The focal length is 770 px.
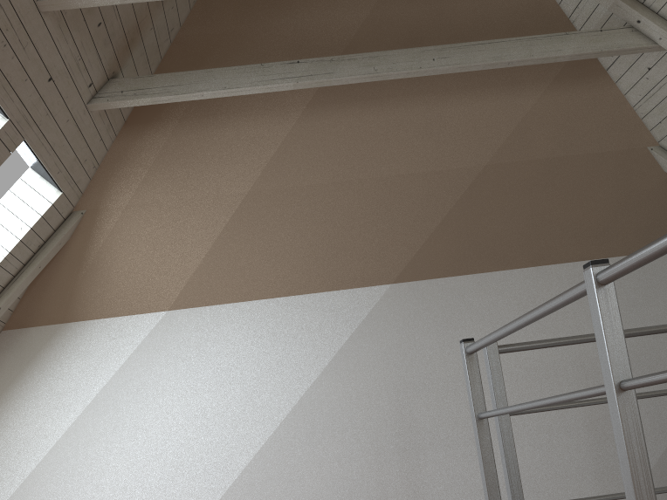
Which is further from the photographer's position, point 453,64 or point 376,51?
point 376,51

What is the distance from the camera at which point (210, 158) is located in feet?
10.3

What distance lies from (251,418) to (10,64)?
1.73 meters

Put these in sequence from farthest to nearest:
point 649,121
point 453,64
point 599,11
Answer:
point 649,121
point 599,11
point 453,64

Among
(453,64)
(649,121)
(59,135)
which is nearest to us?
(59,135)

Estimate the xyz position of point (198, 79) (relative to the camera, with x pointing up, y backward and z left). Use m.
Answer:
(0.59, -2.76, 0.47)

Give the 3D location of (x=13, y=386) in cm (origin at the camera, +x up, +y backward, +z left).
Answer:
(-59, -320, 138)

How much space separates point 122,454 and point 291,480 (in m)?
0.73

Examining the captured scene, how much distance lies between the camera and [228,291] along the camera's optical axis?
11.0 ft

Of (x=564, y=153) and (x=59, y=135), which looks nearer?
(x=59, y=135)

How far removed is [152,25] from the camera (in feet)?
9.07

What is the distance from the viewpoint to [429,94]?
3.21 m

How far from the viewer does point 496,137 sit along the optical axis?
10.9 ft

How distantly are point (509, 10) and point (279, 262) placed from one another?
52.9 inches

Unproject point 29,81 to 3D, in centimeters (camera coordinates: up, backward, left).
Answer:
(50, -232, 90)

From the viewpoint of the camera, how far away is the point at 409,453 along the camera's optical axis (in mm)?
3281

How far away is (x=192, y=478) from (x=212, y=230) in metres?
1.06

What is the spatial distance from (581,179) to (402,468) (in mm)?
1472

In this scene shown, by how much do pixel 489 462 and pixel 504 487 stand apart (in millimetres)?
1517

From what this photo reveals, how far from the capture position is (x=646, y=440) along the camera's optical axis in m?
3.39

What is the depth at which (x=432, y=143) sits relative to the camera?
129 inches

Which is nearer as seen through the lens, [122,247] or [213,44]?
[213,44]

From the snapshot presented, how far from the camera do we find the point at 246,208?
128 inches
